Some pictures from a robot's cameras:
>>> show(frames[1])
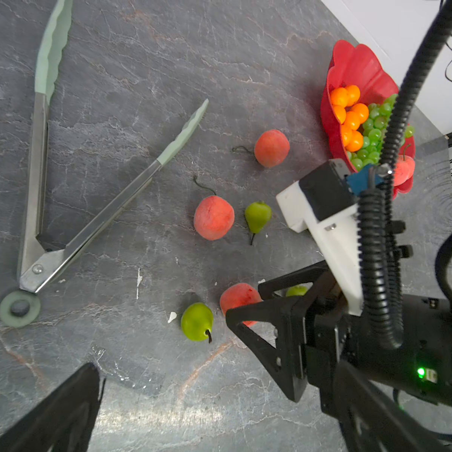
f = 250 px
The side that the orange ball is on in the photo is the right.
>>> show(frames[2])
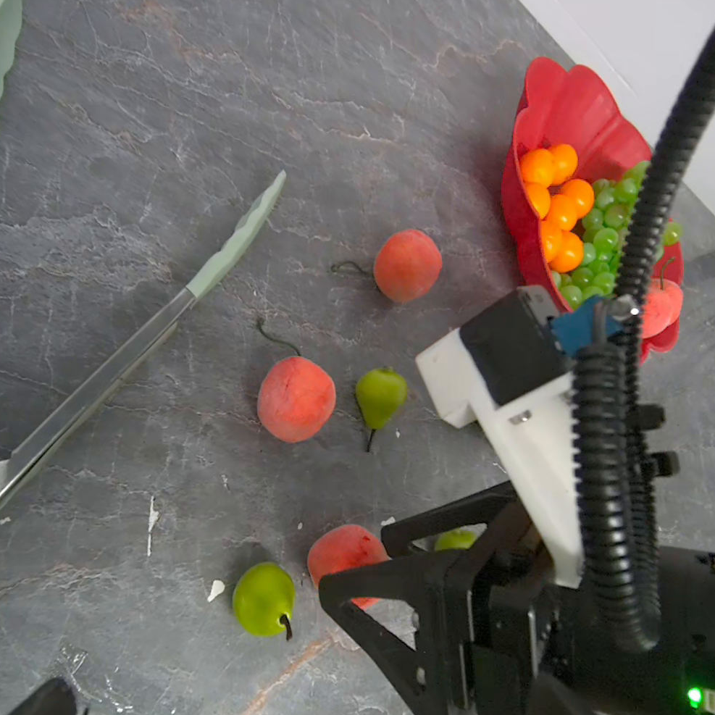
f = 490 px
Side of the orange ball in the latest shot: right.
